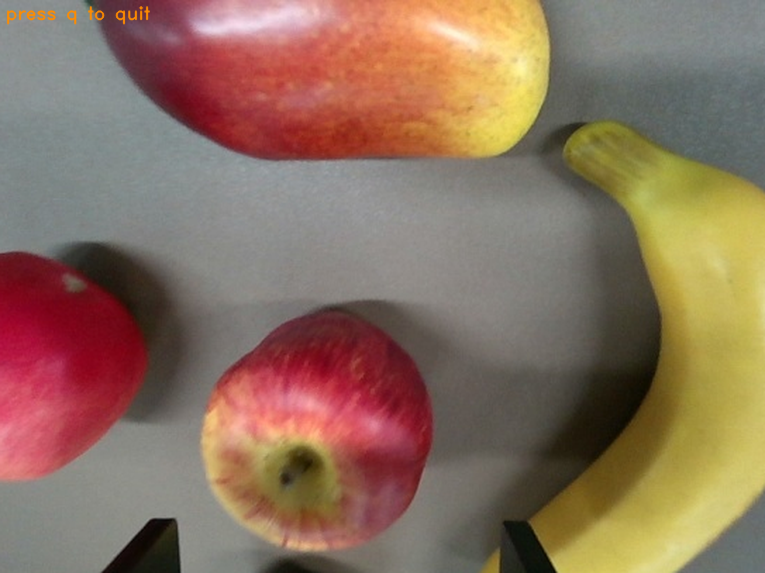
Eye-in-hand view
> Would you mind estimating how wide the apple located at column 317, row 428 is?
~0.073 meters
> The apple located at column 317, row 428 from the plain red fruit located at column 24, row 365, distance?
~0.092 meters
